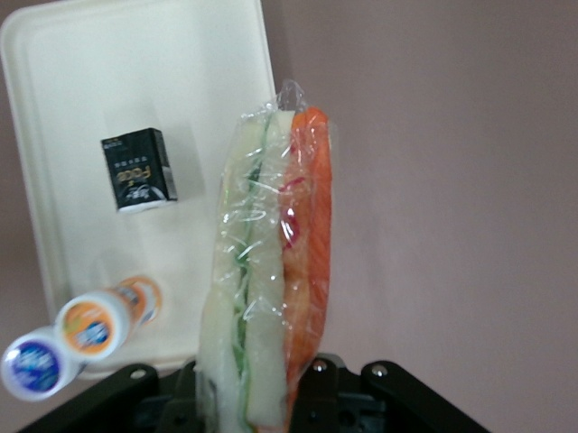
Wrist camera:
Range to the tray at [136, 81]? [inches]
Around 13.8 in.
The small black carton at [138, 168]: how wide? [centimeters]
I'd put it at 5.4 cm.
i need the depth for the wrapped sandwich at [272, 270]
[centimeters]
Roughly 11.3 cm from the viewpoint.
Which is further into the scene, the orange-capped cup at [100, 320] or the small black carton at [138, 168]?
Farther: the small black carton
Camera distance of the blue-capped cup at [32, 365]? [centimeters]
I'd say 28.0 cm.
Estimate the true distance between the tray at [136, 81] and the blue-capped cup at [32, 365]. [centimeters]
Roughly 27.3 cm.
